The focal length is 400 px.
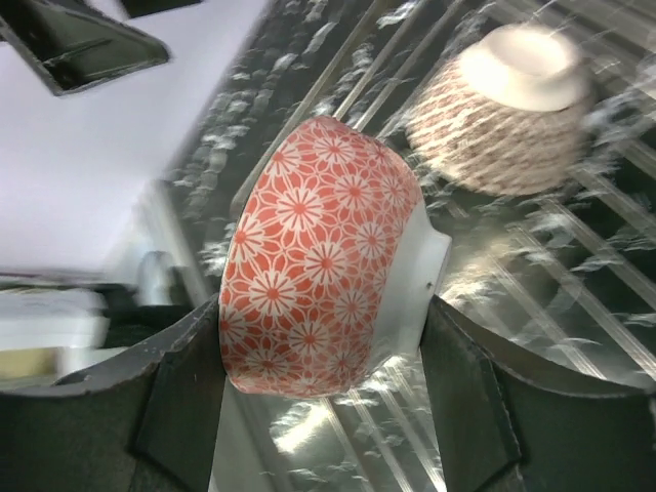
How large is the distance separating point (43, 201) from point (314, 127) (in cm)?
76.6

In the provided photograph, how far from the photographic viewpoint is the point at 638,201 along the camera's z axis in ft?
0.931

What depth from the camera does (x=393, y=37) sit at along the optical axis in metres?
0.442

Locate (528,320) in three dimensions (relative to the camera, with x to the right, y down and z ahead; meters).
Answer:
(0.158, 0.056, 0.321)

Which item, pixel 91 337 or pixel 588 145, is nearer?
pixel 588 145

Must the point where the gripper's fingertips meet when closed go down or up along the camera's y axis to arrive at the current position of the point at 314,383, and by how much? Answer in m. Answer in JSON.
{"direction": "down", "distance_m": 0.024}

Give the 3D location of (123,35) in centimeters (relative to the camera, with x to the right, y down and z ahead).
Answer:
(-13.6, -14.0, 25.8)

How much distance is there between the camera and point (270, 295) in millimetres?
117

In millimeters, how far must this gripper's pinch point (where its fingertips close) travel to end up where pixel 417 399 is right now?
267

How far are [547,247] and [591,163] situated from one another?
7.1 centimetres

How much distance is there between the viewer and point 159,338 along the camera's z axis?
0.326ft

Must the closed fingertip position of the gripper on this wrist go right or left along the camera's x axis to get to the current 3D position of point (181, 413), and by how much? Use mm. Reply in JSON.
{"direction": "left", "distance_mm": 31}

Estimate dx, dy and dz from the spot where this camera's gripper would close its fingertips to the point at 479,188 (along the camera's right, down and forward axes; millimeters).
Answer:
(94, -58, 102)

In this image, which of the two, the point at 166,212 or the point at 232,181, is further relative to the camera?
the point at 166,212

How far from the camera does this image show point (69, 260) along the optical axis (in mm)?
828

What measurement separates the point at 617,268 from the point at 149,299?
688mm

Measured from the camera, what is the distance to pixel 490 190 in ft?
0.821

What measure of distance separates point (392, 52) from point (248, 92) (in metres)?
0.254

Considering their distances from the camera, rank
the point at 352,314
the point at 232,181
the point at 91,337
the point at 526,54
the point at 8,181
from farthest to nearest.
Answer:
the point at 8,181 → the point at 232,181 → the point at 91,337 → the point at 526,54 → the point at 352,314

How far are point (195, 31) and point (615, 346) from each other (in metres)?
0.662

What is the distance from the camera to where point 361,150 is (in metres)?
0.135

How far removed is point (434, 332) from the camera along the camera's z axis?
120 mm

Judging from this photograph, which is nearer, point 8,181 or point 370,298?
point 370,298

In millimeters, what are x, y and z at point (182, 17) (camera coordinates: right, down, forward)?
(-221, -344, 588)

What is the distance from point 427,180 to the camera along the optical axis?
1.293 ft

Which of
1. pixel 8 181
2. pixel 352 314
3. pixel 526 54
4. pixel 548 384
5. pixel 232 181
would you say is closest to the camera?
pixel 548 384
